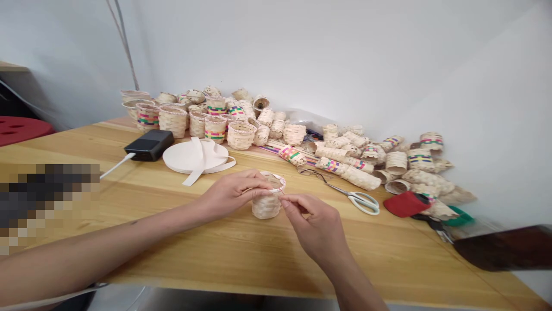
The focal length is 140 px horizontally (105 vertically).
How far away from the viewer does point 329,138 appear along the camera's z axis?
62.4 cm

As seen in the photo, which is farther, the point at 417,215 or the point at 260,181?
the point at 417,215

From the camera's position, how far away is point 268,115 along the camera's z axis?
570 millimetres

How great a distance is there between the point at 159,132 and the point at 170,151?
102 mm

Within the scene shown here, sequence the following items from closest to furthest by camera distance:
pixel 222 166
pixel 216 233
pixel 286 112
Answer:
pixel 216 233, pixel 222 166, pixel 286 112

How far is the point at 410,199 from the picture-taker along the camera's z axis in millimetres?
371

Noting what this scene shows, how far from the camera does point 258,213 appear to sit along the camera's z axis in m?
0.273

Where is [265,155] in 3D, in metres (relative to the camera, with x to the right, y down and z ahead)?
(-0.032, -0.004, 0.504)

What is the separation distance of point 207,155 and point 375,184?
531mm

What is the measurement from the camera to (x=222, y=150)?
423 millimetres

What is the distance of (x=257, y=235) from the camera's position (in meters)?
0.257

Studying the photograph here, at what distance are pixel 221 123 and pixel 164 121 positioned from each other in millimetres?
164

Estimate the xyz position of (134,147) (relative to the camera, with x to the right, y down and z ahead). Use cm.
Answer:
(-33.1, -2.7, 32.2)

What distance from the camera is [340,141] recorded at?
55.2cm

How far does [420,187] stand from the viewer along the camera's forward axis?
421 millimetres

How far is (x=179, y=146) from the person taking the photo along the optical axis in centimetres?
39.5

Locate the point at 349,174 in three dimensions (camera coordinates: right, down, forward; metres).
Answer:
(0.251, 0.083, 0.457)

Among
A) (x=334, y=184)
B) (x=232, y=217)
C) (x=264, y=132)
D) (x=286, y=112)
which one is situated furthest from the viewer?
(x=286, y=112)

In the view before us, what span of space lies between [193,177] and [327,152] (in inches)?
17.28

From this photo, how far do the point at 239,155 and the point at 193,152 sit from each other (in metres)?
0.141

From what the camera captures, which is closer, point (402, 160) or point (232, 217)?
point (232, 217)

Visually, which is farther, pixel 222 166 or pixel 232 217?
pixel 222 166

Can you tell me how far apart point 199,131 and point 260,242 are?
448 mm
